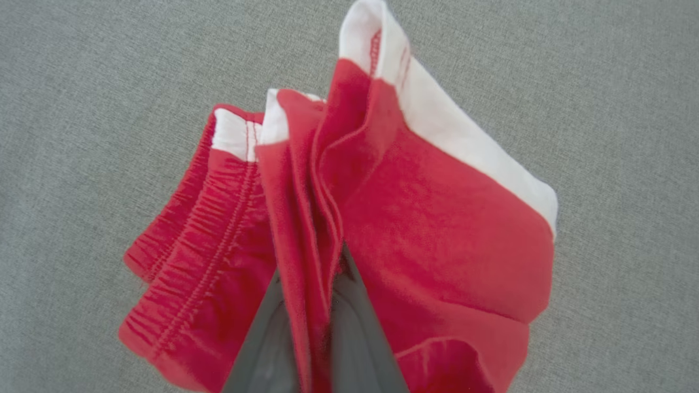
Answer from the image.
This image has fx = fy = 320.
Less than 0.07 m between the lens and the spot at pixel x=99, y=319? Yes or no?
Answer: No.
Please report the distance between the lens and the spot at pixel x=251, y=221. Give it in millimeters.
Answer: ~115 mm.
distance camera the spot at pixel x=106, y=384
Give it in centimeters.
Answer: ~16.2 cm.
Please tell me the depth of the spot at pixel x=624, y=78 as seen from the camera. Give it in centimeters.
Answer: ~19.7 cm.
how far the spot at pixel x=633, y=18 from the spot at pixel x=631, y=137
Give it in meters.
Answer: ~0.087 m.
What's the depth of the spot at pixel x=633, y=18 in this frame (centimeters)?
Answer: ~21.0 cm.
